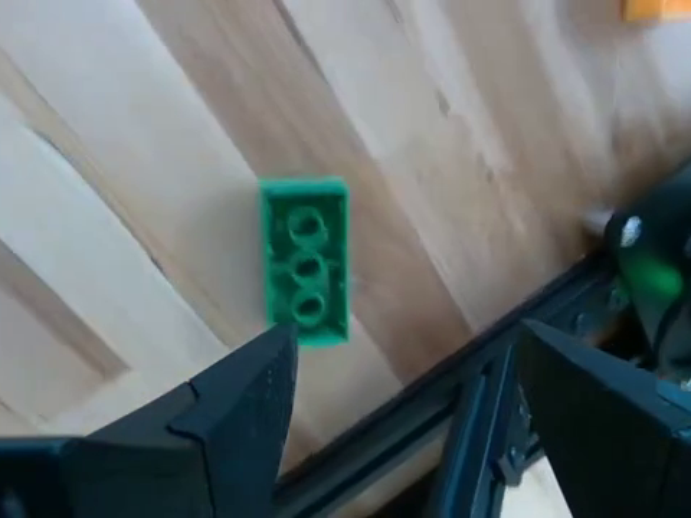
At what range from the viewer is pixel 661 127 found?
0.24m

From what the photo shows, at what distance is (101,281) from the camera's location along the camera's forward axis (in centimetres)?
18.9

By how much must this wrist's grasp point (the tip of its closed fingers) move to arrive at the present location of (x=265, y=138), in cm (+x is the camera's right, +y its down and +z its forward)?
(-4.7, -6.7, 8.0)

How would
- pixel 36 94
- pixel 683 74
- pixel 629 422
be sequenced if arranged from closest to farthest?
pixel 629 422 < pixel 36 94 < pixel 683 74

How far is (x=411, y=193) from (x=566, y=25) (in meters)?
0.10

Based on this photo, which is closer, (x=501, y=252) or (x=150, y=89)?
(x=150, y=89)

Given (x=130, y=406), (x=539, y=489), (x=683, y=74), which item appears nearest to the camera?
(x=130, y=406)

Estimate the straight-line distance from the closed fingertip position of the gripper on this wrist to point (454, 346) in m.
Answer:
0.14

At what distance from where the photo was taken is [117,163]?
0.18 meters

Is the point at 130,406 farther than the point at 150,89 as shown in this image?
Yes

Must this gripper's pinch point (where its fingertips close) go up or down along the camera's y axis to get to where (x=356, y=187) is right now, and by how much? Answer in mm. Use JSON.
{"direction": "up", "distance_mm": 50}

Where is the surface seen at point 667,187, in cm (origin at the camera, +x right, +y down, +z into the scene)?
(15.6, -3.5, 21.7)

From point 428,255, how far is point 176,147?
0.395 feet

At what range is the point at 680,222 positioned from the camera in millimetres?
220

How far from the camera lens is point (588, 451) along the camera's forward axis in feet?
0.25

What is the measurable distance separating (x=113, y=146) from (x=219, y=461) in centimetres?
14.9

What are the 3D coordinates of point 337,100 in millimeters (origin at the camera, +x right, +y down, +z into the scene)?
(-3, -65, 192)

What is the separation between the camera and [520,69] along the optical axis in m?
0.21

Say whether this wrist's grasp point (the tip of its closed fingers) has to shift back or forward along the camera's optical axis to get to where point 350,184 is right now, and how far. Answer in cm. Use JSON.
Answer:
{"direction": "forward", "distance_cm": 9.5}

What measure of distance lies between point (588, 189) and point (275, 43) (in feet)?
0.56

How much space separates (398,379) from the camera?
0.24m

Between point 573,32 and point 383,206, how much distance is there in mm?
120

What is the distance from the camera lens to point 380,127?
20.0 cm

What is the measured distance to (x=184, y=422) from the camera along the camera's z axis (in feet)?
0.20

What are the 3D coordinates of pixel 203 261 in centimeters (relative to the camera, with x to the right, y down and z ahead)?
(-5.9, 0.1, 19.7)

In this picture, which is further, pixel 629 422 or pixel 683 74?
pixel 683 74

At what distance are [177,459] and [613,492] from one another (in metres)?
0.06
